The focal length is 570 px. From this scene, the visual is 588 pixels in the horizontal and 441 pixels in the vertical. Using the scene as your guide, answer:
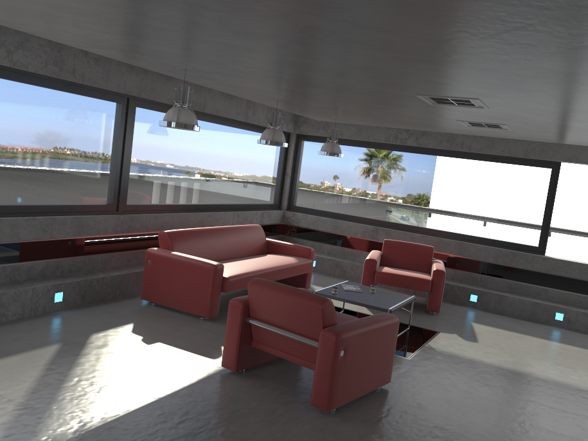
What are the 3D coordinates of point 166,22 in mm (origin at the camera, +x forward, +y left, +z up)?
(3499, 779, 1208)

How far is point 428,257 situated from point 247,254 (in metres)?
2.84

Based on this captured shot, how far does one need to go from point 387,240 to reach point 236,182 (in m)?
2.70

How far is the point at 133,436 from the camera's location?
3.73 meters

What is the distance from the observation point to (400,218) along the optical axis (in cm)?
1012

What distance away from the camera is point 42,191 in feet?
20.7

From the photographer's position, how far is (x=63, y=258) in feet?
21.4

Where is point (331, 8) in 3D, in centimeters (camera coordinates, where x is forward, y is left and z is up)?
(270, -18, 100)

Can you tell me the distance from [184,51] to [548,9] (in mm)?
2919

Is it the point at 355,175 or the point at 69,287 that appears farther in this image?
the point at 355,175

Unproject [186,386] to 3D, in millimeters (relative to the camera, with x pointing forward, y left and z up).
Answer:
(4617, 872, -1343)

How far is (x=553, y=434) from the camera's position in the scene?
4.57 metres

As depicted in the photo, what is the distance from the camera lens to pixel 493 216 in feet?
30.8

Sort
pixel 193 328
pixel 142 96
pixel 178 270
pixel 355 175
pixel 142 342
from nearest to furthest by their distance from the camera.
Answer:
pixel 142 342, pixel 193 328, pixel 178 270, pixel 142 96, pixel 355 175

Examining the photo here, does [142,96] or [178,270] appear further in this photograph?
[142,96]

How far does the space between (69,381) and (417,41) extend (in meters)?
3.54

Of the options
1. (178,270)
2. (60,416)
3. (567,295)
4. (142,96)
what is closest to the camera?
(60,416)

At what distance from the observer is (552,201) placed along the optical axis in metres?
8.91

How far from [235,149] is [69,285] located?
4.01 m

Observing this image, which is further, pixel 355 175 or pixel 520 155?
pixel 355 175

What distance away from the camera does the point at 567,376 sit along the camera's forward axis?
6119mm

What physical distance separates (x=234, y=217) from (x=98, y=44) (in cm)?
505

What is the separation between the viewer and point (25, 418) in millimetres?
3801
